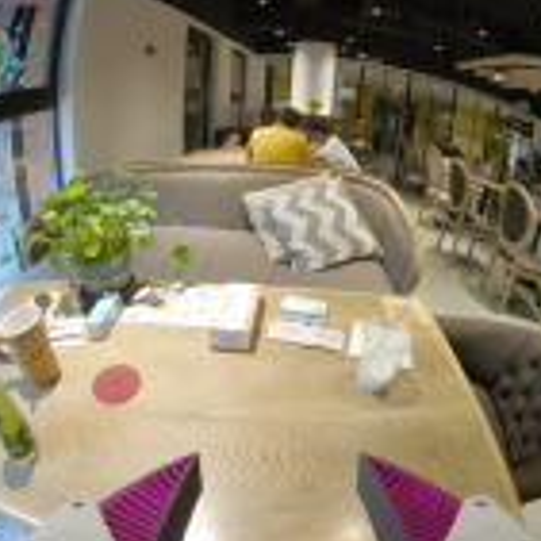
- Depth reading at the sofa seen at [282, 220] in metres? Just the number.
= 1.42
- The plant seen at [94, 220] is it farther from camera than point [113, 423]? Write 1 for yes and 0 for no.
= 1
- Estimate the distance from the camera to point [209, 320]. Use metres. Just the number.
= 0.68
